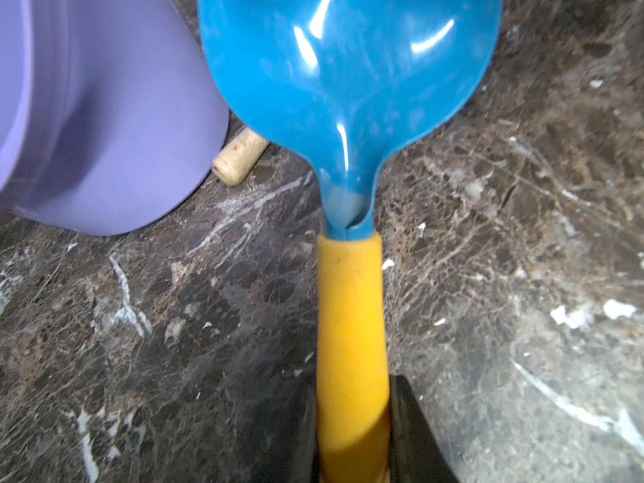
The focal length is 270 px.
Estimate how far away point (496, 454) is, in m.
0.120
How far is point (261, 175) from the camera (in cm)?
20.0
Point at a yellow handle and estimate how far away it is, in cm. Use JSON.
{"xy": [353, 383], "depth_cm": 7.2}
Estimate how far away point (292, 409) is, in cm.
14.1
